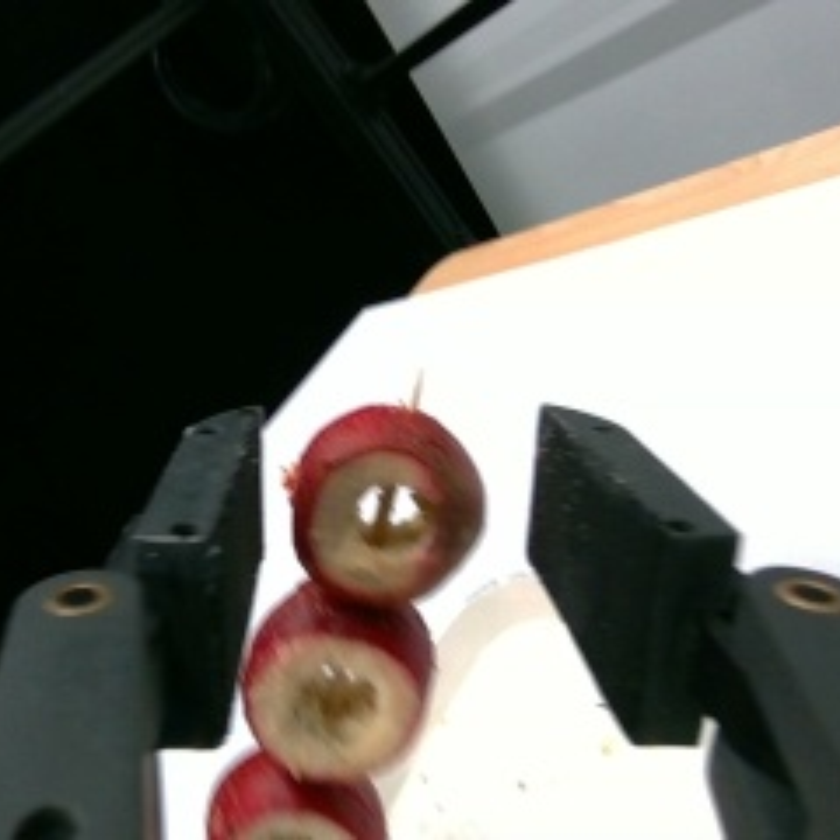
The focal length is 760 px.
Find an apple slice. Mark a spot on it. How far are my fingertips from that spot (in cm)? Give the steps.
Where the fingertips would meet: at (394, 463), depth ≈ 11.2 cm
Apple slice: at (337, 666), depth ≈ 11.6 cm
Forward = object depth − fingertip depth = 11.6 − 11.2 = 0.4 cm
Right of the fingertips ≈ -0.8 cm
Down from the fingertips ≈ 3.1 cm
Straight-line distance = √(forward² + right² + down²) = √(0.4² + (-0.8)² + 3.1²) = 3.2 cm
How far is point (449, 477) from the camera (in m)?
0.12
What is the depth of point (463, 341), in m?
0.48
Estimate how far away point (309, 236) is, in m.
1.50
